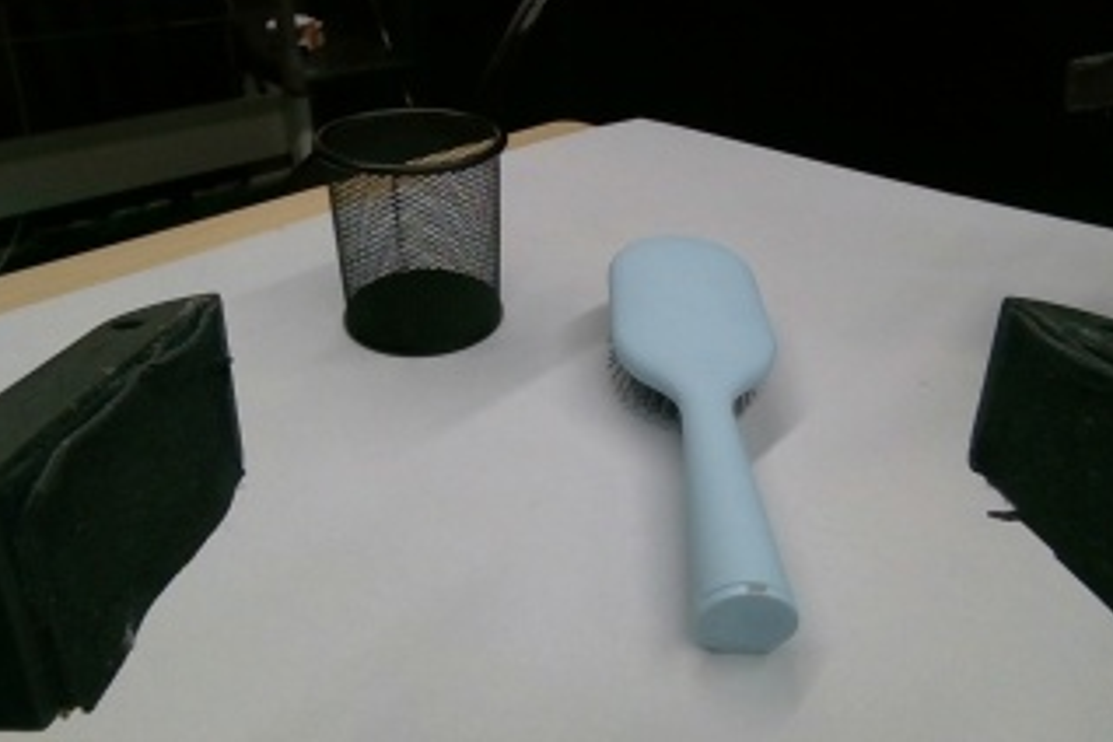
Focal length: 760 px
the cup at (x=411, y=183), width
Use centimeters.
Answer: 7.4
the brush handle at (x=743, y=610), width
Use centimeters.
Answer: 2.5
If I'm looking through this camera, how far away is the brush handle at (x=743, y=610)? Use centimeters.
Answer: 21.7
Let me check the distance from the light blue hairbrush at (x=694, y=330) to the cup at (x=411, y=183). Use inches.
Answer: 5.4
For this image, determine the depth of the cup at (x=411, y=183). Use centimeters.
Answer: 32.3
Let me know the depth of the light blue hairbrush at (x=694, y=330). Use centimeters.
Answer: 32.6
